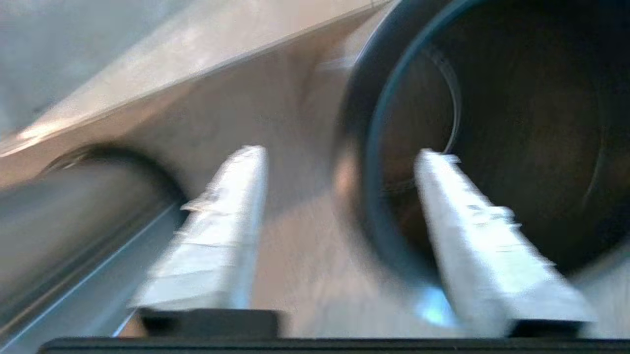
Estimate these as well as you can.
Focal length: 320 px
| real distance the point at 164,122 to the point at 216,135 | 8 cm |
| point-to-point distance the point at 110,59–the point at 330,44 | 30 cm |
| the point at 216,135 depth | 47 cm |
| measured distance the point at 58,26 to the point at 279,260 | 45 cm |
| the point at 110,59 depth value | 43 cm |
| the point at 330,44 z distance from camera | 45 cm |
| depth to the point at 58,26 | 42 cm |
